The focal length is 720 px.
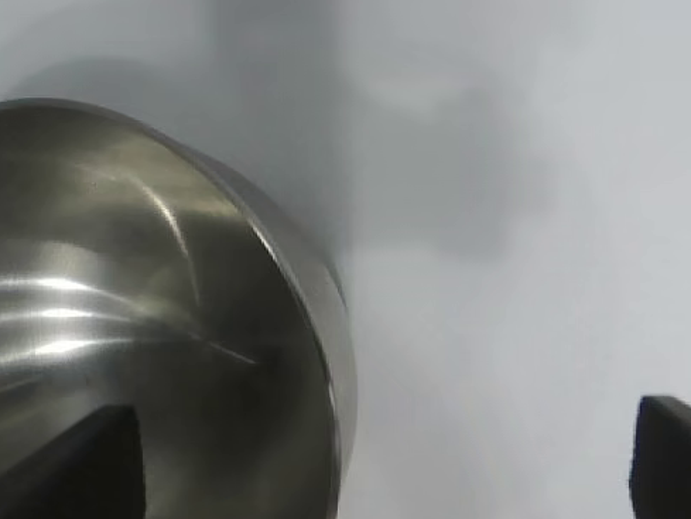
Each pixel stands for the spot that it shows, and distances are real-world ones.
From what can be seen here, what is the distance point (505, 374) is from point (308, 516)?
9.4cm

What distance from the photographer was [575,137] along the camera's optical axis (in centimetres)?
27.3

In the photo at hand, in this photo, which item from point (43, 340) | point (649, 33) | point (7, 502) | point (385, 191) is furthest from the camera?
point (43, 340)

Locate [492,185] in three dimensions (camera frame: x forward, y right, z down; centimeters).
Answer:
(28.5, 5.8, -2.9)

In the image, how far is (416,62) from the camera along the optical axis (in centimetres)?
29.2

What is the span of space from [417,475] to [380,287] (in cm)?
8.1

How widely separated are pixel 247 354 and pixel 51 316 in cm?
9.5

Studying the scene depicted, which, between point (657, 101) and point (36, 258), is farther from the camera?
point (36, 258)

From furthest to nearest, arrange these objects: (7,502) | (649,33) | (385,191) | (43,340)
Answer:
(43,340)
(385,191)
(649,33)
(7,502)

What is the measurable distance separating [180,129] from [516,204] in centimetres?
15.3

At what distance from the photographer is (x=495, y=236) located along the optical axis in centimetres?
28.6

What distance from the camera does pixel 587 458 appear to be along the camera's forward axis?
27.9 centimetres

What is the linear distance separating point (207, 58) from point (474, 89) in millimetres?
119

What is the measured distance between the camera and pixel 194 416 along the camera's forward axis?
33.1cm

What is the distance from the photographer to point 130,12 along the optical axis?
334 millimetres

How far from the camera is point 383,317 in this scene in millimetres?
303

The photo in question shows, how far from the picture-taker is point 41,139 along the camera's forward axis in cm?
27.3

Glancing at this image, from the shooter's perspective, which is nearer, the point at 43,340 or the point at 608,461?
the point at 608,461

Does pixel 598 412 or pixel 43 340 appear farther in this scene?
pixel 43 340

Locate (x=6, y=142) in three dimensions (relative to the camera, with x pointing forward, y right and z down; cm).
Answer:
(26.9, -12.2, -4.2)

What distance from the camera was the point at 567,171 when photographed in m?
0.275

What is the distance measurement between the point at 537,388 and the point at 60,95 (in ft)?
0.834

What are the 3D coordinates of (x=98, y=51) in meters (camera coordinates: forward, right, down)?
(0.341, -0.113, -0.095)
